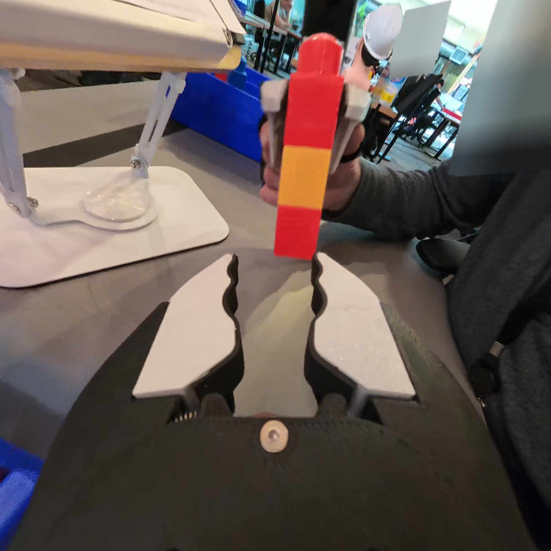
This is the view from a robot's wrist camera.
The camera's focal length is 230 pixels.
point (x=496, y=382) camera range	25 cm.
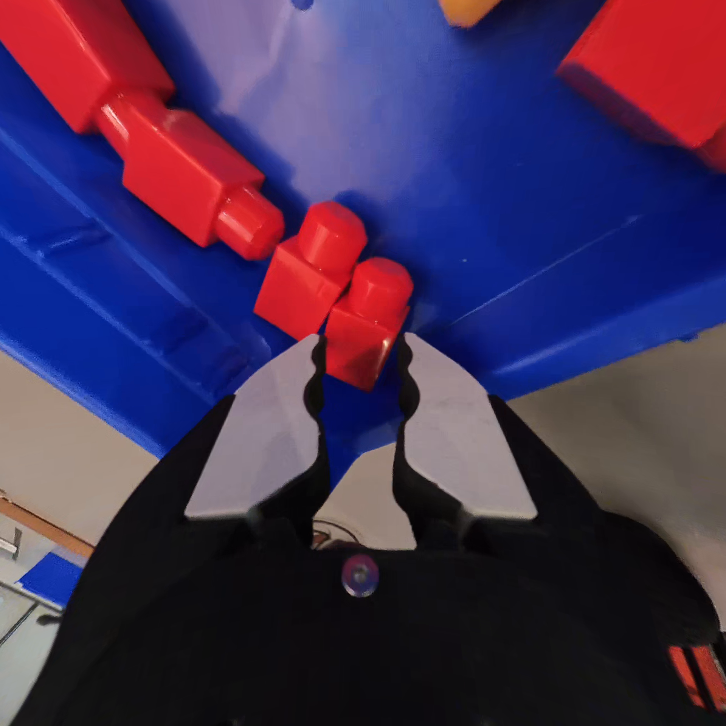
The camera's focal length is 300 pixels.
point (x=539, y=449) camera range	8 cm.
